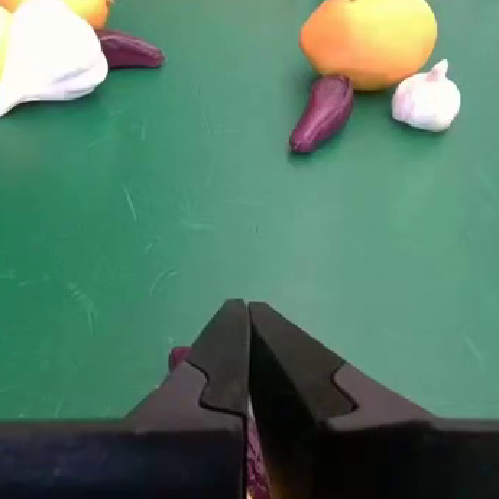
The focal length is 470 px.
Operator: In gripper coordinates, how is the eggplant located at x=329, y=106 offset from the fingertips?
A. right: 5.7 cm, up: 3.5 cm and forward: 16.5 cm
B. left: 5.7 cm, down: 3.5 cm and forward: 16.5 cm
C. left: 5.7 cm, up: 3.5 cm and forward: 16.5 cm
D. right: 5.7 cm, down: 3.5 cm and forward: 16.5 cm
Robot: A.
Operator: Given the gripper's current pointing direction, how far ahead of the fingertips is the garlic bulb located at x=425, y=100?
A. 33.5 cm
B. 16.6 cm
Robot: B.
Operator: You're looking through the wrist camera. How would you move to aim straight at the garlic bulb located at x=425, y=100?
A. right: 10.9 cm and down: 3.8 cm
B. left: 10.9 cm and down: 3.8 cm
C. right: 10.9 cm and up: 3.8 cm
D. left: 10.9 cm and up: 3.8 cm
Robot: C.
